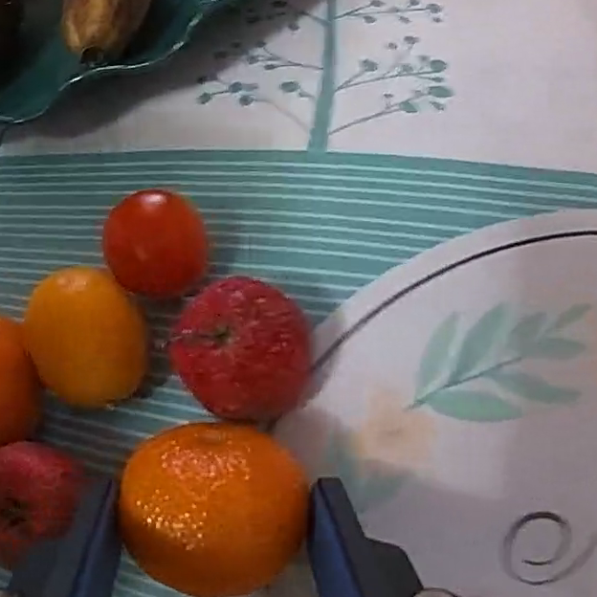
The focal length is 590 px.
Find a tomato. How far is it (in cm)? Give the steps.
Location: (155, 241)
Endpoints: (144, 189), (166, 302)
Apparent size = sqrt((166 - 144)**2 + (302 - 189)**2) = 115 px
Real size ~ 3.0 cm
Depth = focal length * real size / apparent size = 590 * 3.0 / 115 = 15.4 cm
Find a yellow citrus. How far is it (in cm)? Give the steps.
Location: (86, 346)
Endpoints: (58, 271), (117, 404)
Apparent size = sqrt((117 - 58)**2 + (404 - 271)**2) = 145 px
Real size ~ 3.7 cm
Depth = focal length * real size / apparent size = 590 * 3.7 / 145 = 15.1 cm
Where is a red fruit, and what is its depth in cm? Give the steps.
Location: (241, 344)
Endpoints: (179, 314), (306, 385)
Apparent size = sqrt((306 - 179)**2 + (385 - 314)**2) = 145 px
Real size ~ 3.3 cm
Depth = focal length * real size / apparent size = 590 * 3.3 / 145 = 13.4 cm
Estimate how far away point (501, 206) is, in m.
0.14
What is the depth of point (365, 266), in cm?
14.7
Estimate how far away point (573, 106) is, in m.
0.14
